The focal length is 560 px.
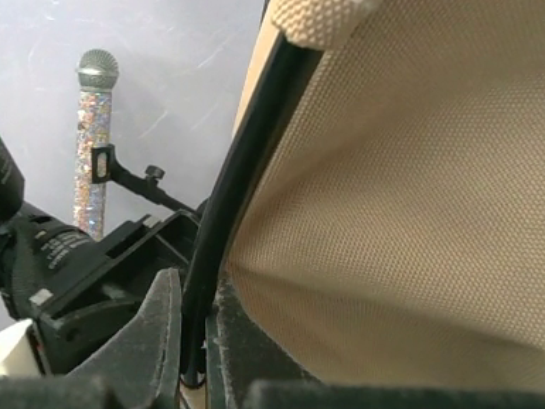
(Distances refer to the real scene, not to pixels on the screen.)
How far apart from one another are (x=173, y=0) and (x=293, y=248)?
63.4 centimetres

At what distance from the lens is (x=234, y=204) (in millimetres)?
96

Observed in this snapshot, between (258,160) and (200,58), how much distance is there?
0.711 m

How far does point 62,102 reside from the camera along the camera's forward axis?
2.287ft

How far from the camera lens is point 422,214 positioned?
14.9 centimetres

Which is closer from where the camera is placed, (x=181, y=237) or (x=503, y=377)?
(x=503, y=377)

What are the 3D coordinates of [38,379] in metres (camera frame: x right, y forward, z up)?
(-0.014, 0.033, -0.011)

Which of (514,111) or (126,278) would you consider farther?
(126,278)

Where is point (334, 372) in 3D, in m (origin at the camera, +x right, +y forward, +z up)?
(0.019, 0.174, -0.052)

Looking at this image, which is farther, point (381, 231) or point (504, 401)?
point (381, 231)

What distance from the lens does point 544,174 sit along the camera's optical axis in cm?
14.6

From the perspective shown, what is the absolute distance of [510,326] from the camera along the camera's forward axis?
0.514 feet

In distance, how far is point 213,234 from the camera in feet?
0.327

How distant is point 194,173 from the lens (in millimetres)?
854

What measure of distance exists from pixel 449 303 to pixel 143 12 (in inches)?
25.17

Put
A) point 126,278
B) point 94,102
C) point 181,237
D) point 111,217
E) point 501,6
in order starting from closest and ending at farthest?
point 501,6 → point 126,278 → point 181,237 → point 94,102 → point 111,217

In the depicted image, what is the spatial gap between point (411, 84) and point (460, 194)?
0.114ft

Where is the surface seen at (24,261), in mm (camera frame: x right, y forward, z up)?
(-137, 292, -31)

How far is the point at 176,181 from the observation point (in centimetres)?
84.5

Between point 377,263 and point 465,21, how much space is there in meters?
0.063

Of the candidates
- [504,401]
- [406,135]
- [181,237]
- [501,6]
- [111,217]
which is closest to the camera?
[504,401]

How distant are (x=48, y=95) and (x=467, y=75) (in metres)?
0.650

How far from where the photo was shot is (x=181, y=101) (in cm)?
78.4
